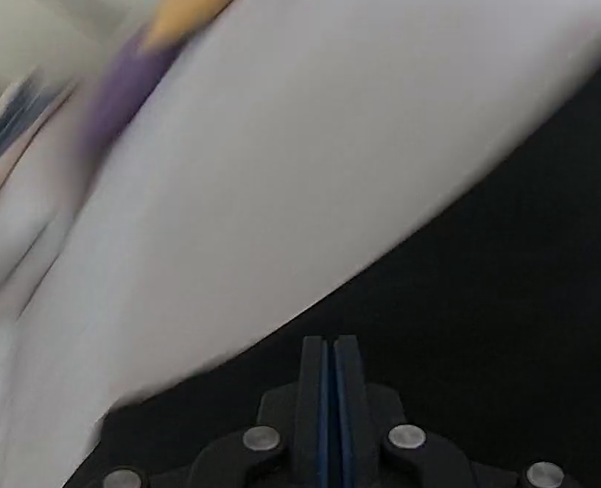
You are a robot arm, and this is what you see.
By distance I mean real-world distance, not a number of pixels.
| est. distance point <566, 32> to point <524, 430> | 18.7cm |
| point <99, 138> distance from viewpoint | 115.9cm |
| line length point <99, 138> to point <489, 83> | 116.7cm |
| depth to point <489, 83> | 21.9cm |
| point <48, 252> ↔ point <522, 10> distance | 122.4cm |
